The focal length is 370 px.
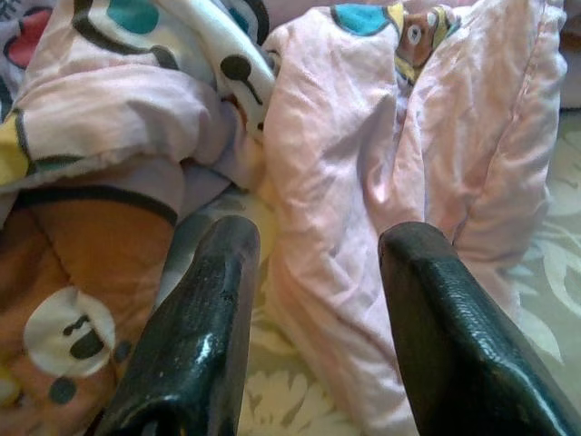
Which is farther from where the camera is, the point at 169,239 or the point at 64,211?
the point at 169,239

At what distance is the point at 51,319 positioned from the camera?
0.205 m

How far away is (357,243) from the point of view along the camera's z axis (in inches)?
8.46

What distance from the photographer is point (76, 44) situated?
7.91 inches

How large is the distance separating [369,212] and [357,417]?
4.76 inches

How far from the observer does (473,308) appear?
0.199 feet

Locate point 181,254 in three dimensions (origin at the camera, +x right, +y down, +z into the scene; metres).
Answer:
(-0.079, 0.027, 0.263)

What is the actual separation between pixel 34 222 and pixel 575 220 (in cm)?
35.7

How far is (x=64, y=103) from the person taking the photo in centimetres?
18.4

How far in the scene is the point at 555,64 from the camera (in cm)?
20.8

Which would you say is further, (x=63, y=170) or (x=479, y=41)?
(x=479, y=41)

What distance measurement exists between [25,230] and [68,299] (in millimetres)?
45

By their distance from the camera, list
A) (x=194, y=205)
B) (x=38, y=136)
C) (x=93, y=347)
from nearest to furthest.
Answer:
(x=38, y=136) → (x=93, y=347) → (x=194, y=205)

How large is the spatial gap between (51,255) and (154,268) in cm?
5.8

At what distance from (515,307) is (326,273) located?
0.128 metres

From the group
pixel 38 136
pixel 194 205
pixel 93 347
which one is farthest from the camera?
pixel 194 205

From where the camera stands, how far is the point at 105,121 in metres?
0.186

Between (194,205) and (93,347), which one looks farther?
(194,205)

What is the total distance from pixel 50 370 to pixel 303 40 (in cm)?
24.8

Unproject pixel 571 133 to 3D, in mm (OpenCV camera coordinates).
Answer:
(234, -70, 302)

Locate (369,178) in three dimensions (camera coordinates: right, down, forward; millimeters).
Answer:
(49, -25, 231)

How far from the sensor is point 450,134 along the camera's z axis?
230 mm

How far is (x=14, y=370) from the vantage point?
205 mm
